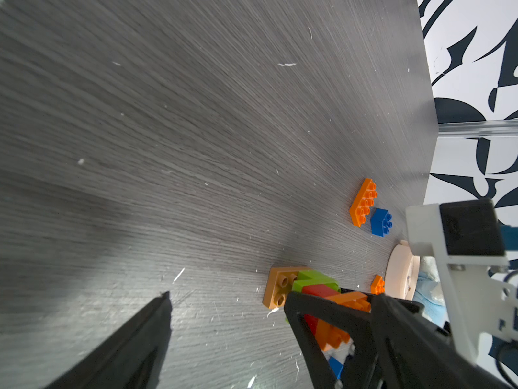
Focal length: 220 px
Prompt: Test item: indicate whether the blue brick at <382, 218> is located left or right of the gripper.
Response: right

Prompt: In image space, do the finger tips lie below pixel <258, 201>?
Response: yes

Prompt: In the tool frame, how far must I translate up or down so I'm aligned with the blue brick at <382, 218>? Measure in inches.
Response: down by 4.7

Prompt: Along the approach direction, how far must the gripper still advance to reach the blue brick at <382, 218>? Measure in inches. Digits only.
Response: 9.5

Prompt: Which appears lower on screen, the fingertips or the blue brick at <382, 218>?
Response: the fingertips

